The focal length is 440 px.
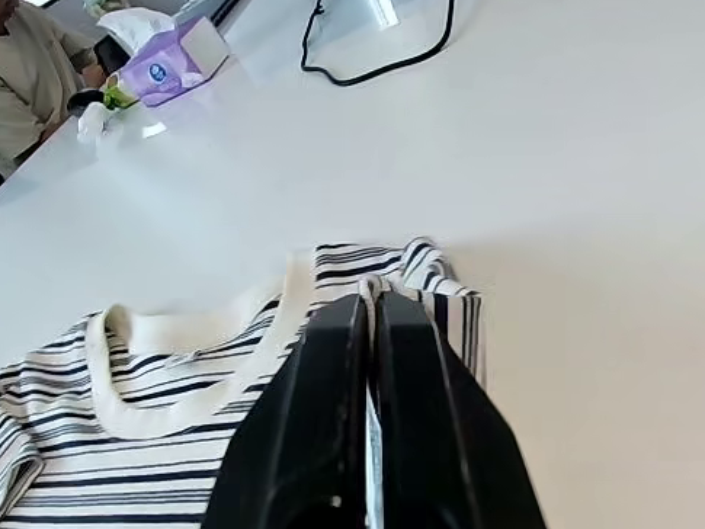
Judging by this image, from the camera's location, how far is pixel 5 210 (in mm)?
739

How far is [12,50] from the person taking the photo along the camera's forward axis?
1180 mm

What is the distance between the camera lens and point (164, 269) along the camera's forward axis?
0.354 m

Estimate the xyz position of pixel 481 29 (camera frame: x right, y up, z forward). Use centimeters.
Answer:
(10.9, 19.8, 37.3)

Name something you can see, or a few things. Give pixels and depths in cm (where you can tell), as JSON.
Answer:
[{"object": "black cable", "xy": [385, 70]}, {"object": "tissue box", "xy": [169, 64], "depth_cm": 62.9}]

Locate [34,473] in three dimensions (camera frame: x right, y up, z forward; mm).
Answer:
(-172, -113, 246)

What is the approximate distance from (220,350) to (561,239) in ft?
0.605

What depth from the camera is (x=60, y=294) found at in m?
0.417

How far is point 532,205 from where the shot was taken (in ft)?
0.714

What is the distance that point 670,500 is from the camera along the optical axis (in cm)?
12.0

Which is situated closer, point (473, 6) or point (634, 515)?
point (634, 515)

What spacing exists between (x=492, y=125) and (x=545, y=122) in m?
0.035

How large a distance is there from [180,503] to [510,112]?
28.0 centimetres

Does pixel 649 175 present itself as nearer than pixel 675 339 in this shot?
No

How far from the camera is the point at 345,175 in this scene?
0.323 meters

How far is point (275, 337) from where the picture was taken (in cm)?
22.7

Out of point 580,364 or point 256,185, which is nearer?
point 580,364

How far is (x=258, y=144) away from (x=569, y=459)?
0.382 metres
